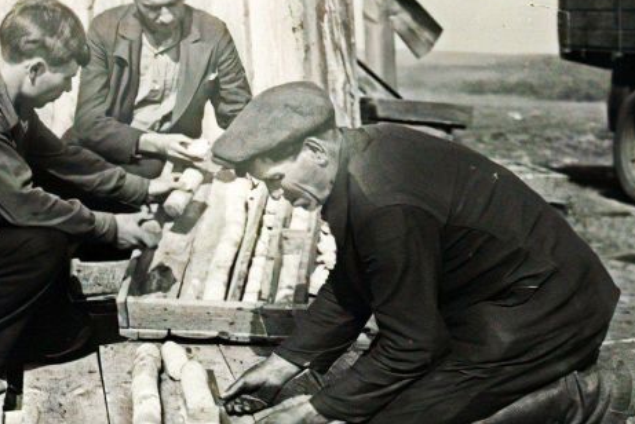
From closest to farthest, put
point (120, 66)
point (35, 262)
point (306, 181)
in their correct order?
point (306, 181) < point (35, 262) < point (120, 66)

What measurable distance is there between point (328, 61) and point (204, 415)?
9.18 feet

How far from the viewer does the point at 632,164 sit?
9.05 m

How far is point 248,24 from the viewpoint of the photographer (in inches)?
201

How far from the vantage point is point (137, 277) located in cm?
413

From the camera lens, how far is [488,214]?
10.0ft

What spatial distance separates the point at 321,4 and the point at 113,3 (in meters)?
1.19

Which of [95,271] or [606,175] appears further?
[606,175]

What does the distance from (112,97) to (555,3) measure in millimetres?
6492

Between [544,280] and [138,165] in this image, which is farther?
[138,165]

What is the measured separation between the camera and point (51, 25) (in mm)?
3781

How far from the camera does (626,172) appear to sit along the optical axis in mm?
8999

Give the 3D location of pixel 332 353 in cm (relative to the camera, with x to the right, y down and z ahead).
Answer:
(5, 47, 335)

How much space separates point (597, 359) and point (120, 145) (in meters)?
2.41

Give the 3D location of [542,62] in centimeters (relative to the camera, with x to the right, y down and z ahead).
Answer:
(396, -264, 1822)

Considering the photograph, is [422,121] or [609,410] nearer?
[609,410]

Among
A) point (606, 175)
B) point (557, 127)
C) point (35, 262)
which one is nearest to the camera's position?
point (35, 262)

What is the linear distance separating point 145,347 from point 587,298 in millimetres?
1558

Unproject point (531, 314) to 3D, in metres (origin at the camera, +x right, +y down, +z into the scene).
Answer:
(0.65, 0.32, 3.17)

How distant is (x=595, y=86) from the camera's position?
52.9ft

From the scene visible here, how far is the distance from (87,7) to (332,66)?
1.37m

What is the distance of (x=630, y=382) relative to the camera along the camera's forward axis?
133 inches

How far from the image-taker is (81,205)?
374cm
